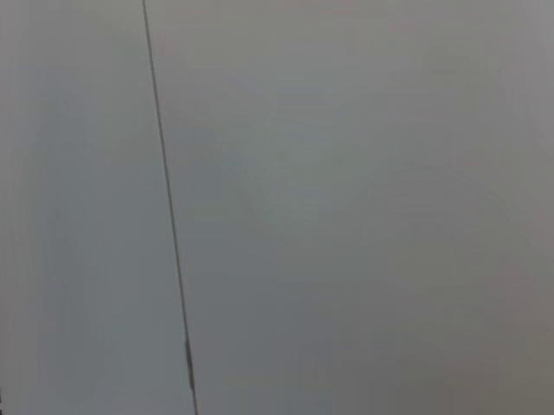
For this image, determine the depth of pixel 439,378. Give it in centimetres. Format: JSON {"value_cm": 39.5}
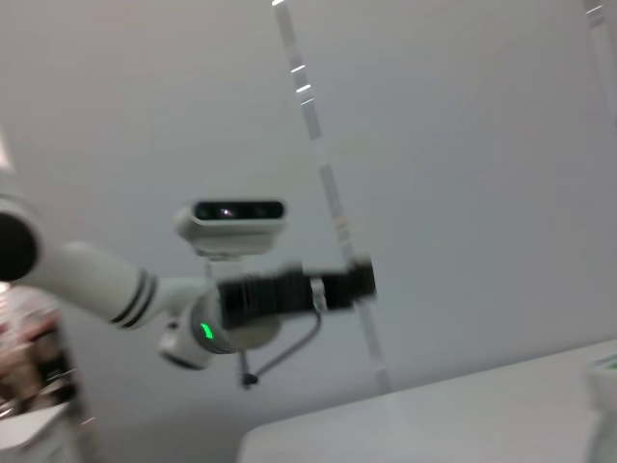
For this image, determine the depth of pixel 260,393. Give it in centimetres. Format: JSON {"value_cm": 80.8}
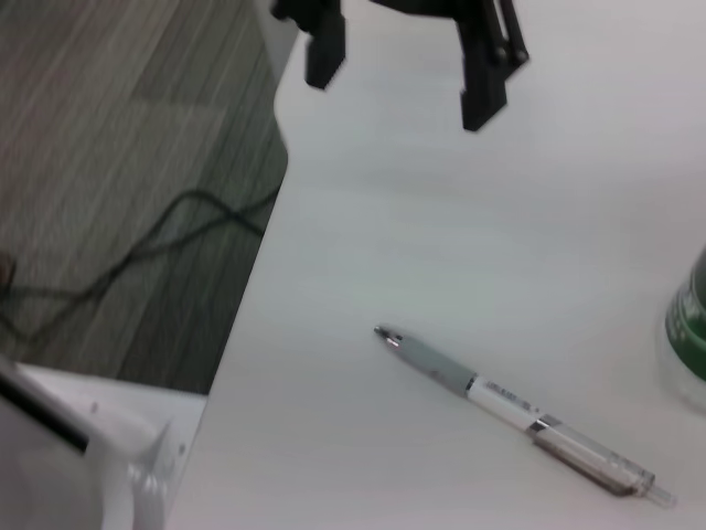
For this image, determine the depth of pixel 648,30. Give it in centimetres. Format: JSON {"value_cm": 43.8}
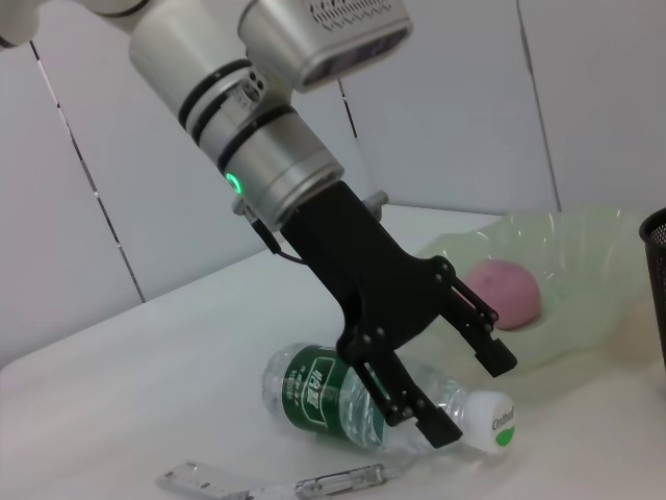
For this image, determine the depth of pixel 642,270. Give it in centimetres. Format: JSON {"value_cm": 47.5}
